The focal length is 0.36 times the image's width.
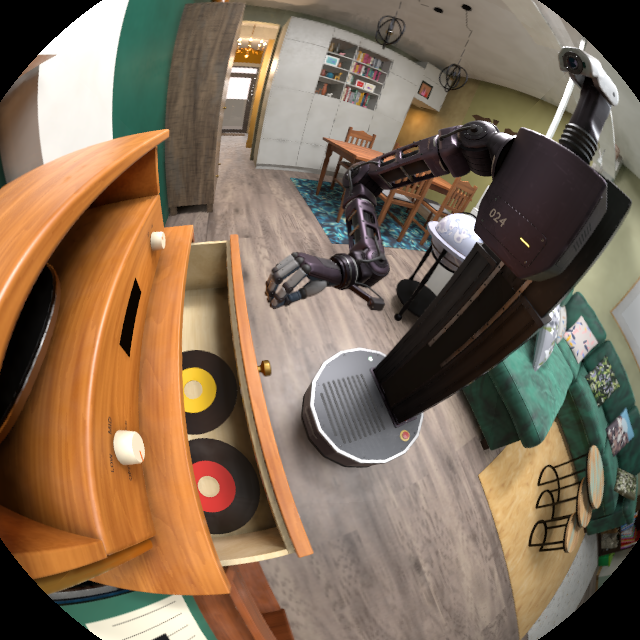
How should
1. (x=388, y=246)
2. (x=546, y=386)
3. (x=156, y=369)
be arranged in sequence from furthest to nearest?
1. (x=388, y=246)
2. (x=546, y=386)
3. (x=156, y=369)

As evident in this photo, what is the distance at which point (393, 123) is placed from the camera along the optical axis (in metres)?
2.79

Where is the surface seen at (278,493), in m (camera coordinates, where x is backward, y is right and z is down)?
(-0.202, -0.045, 0.188)

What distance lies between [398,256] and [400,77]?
10.504ft

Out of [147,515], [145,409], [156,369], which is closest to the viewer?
[147,515]

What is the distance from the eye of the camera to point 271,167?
306.3cm

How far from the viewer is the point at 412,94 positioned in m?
2.33

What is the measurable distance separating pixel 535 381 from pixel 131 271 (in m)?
1.70

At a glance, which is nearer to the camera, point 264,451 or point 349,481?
point 264,451

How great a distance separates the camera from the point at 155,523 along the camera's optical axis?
12.5 cm

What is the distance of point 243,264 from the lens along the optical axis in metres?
1.56

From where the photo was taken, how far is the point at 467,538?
69.5 centimetres

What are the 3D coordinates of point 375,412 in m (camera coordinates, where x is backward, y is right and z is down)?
(-0.864, 0.221, 0.369)

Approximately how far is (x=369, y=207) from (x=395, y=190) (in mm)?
1718

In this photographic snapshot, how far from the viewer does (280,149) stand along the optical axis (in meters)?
2.82

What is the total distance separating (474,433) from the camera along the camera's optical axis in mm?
1147

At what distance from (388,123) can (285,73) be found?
185.8 cm

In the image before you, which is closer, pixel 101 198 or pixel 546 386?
pixel 101 198

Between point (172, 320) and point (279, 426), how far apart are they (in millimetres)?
843

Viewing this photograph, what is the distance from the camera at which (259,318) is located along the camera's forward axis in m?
1.31

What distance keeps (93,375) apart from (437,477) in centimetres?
140.0

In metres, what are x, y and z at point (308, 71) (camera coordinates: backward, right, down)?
(-1.869, -0.156, -3.378)

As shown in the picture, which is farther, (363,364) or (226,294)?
(363,364)
